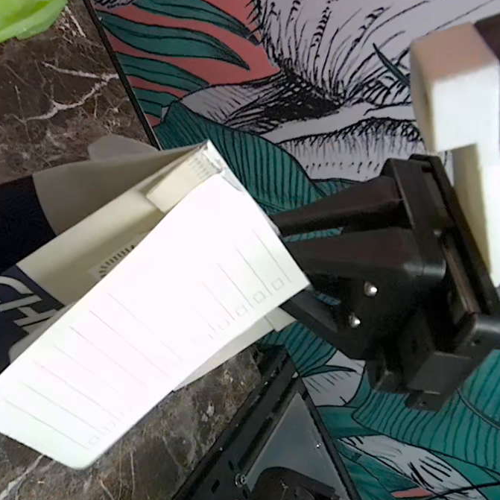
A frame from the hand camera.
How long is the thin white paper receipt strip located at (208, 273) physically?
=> Probably 11.9 cm.
